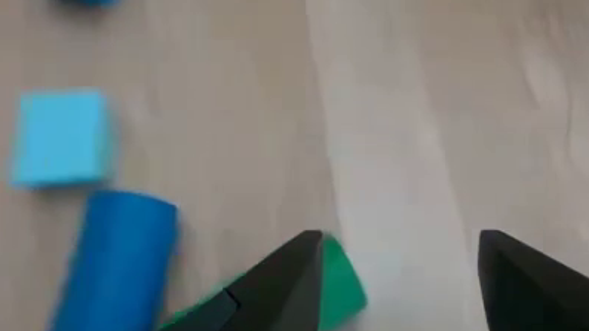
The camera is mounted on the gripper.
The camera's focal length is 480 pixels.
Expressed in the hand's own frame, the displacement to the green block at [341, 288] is 0.015 metres left, 0.034 metres down and 0.033 metres forward.
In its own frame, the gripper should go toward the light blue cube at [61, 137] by 0.118 metres left and 0.004 metres up.
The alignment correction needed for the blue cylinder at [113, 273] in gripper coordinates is 0.086 metres left and 0.028 metres down.
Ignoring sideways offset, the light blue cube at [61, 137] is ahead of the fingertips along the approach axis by 0.070 metres.
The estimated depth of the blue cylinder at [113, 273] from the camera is 0.149 metres.
